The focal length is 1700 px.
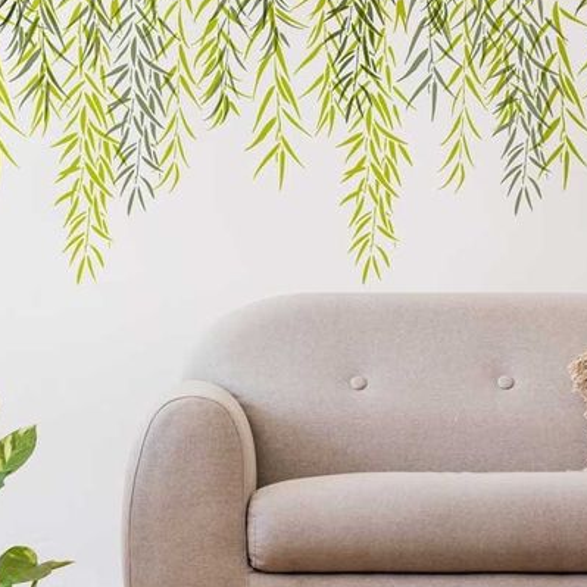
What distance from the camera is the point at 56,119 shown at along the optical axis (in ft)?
14.3

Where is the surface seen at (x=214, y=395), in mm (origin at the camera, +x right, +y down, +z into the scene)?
(-146, 186, 3117)

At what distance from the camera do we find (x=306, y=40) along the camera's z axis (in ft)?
14.6

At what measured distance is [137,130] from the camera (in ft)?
14.4

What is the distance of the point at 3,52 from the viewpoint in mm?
4351

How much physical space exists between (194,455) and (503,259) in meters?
1.69

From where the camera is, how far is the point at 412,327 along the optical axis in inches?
143

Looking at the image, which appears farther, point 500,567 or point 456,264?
point 456,264

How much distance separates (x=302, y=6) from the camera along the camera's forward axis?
14.6 feet

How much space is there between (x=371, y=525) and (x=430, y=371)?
0.71 m

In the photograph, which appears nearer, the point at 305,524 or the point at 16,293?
the point at 305,524

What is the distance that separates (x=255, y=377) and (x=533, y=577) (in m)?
0.82

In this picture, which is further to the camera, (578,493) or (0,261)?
(0,261)

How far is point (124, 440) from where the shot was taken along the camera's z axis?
4.40 m

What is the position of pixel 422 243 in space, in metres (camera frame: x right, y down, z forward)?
(0.34, -0.13, 4.48)

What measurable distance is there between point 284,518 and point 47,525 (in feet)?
5.14

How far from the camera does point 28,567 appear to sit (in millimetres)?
2842

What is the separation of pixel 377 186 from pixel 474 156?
0.89ft

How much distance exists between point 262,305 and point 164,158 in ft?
2.88

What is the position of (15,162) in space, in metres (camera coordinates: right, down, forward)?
(-0.72, -0.34, 4.37)

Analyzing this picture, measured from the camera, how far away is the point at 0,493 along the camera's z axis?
4.36m
